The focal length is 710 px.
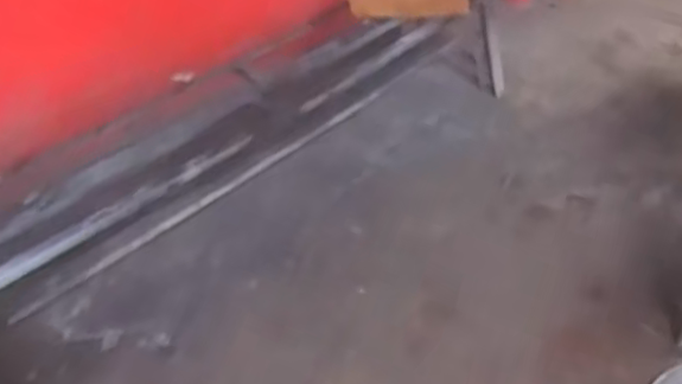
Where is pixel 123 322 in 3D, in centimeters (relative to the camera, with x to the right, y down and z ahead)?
(-50.1, 31.4, 176.6)

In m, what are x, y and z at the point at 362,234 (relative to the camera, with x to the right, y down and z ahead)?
(0.067, 0.120, 2.013)

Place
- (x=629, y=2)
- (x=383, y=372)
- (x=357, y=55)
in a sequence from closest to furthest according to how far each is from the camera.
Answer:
(x=383, y=372), (x=357, y=55), (x=629, y=2)

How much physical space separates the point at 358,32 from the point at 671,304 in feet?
3.572

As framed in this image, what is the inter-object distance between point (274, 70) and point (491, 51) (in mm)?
894

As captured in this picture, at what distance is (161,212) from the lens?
5.842 feet

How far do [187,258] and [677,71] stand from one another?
5.560ft

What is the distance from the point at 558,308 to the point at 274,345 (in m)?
0.680

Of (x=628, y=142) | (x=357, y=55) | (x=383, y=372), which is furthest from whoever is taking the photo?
(x=628, y=142)

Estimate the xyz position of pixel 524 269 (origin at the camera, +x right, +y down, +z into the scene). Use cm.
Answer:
(46.1, 19.3, 171.4)

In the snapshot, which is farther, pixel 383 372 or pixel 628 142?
pixel 628 142

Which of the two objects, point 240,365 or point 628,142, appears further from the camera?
point 628,142

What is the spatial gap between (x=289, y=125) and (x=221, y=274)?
0.417 m

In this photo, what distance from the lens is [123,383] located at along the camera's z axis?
167.6 cm

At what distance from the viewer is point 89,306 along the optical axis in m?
1.765

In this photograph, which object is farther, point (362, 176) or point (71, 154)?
point (362, 176)

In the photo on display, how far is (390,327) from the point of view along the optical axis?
1.636 m

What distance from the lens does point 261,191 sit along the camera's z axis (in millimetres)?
1881

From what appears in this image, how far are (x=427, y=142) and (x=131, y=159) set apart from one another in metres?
0.955

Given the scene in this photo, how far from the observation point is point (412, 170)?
2272 millimetres

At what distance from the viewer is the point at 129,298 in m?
1.778

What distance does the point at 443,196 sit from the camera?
6.337 ft

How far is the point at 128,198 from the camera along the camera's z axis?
1.606m
